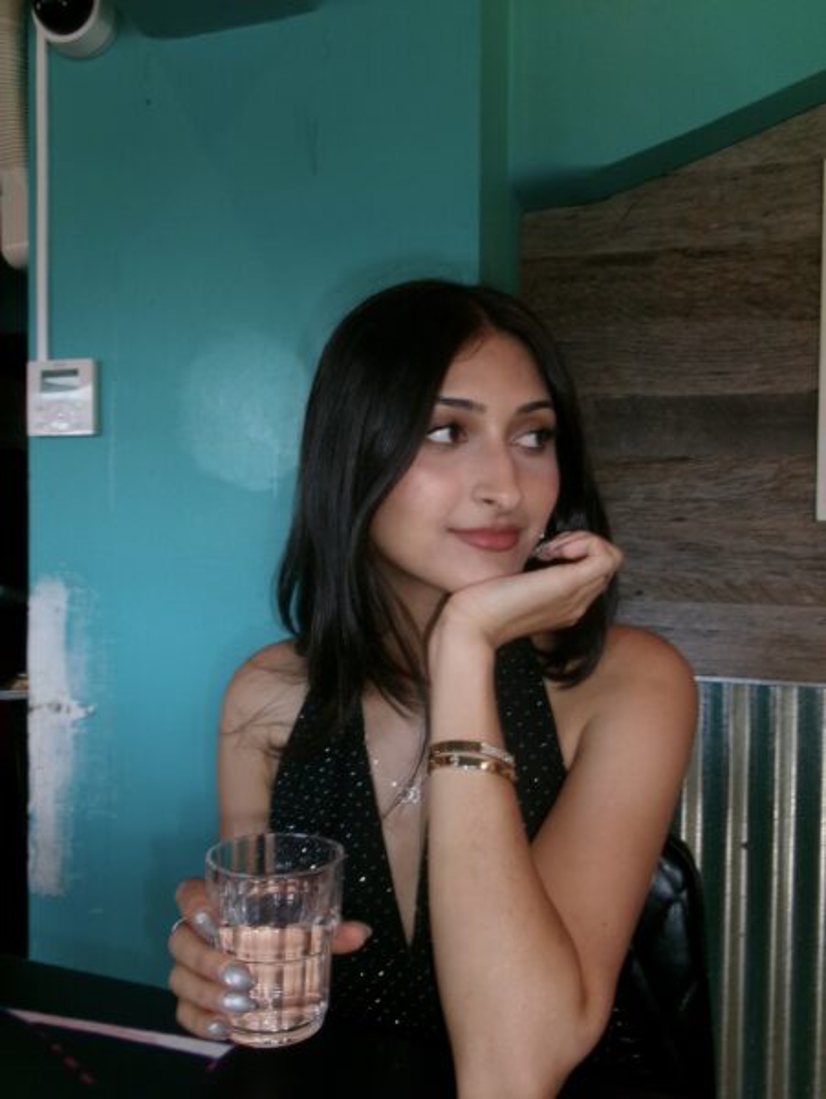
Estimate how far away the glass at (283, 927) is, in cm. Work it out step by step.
Edges: (271, 832), (271, 1048)
Actual size ~ 13.1 cm
Size in the image = 1048 - 832 = 216 px
Focal length ~ 890 px
Distance = focal length * actual size / size in the image = 890 * 13.1 / 216 = 54.0 cm
